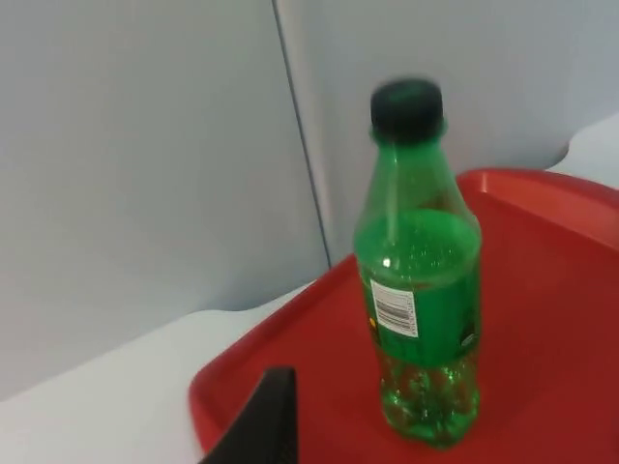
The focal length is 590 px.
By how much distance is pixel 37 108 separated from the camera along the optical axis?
0.363 meters

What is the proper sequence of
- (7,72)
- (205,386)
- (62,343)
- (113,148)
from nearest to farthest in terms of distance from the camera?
(7,72) < (113,148) < (205,386) < (62,343)

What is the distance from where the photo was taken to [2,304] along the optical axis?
0.431m

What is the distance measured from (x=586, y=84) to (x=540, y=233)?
0.579 feet

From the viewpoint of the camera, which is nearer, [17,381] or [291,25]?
[291,25]

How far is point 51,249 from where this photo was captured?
0.424 meters

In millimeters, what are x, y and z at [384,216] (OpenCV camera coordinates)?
(33, -12, 275)

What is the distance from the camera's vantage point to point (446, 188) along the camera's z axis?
26.9 cm

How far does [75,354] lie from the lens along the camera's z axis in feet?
1.597

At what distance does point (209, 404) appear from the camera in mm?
420

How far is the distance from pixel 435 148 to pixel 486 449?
0.221 metres

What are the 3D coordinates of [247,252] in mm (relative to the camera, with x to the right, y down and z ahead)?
(-57, 9, 508)

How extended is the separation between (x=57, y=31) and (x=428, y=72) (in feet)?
0.918

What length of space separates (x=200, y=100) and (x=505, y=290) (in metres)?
0.274

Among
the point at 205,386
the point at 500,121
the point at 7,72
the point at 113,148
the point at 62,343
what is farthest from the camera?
the point at 500,121

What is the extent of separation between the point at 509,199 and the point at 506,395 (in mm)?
205

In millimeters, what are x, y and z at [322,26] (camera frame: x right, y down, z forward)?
(6, -151, 417)

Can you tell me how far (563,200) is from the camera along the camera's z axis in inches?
20.09

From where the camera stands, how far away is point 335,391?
42.9 cm

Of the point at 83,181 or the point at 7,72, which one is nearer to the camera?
the point at 7,72

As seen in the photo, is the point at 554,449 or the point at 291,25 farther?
the point at 291,25

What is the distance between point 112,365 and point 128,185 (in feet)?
0.522

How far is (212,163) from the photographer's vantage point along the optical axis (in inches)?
17.43
